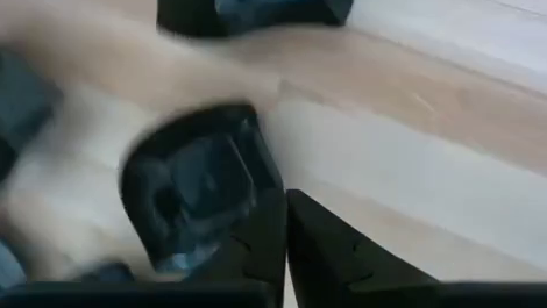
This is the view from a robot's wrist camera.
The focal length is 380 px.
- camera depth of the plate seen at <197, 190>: 0.204 m
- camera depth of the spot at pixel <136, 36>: 0.208 m
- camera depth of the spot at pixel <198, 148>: 0.204 m
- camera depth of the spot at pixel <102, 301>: 0.035 m
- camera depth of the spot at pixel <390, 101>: 0.196 m
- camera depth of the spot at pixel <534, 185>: 0.196 m
